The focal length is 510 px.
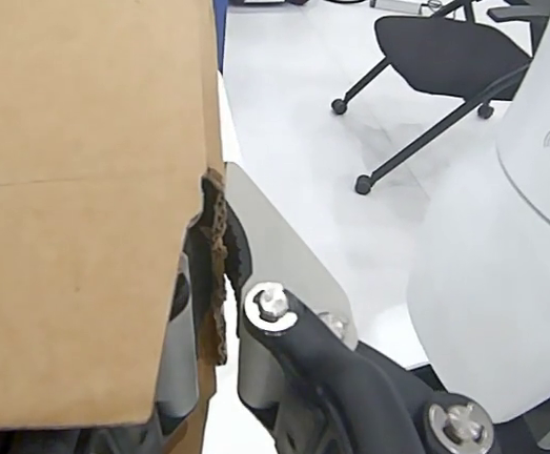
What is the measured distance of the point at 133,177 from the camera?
0.07m

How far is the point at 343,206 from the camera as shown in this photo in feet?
5.18

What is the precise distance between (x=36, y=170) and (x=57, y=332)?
0.03 metres

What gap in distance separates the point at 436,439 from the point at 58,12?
10.9 cm

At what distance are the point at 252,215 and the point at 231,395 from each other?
1.083ft

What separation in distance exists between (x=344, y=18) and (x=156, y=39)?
271.9 cm

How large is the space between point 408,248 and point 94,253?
1487 millimetres

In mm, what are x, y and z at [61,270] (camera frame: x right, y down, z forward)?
(-28, 6, 66)

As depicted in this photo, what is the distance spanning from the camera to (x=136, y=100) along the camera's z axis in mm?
86

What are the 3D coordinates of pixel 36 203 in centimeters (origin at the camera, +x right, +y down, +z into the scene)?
(-3.5, -0.3, 7.1)

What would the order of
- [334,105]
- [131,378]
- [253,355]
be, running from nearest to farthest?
[131,378], [253,355], [334,105]

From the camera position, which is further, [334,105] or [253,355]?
[334,105]

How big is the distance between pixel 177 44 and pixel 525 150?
0.933 ft

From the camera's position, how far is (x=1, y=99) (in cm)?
8.4

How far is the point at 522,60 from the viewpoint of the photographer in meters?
1.50

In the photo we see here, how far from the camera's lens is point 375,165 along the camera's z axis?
68.50 inches

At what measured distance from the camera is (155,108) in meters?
0.09

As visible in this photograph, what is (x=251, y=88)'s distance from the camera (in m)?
1.98

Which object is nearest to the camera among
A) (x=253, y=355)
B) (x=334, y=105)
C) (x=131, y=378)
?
(x=131, y=378)

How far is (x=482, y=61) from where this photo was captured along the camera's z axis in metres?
1.46

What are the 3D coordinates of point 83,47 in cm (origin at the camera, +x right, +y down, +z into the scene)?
(-3.9, -3.6, 9.6)
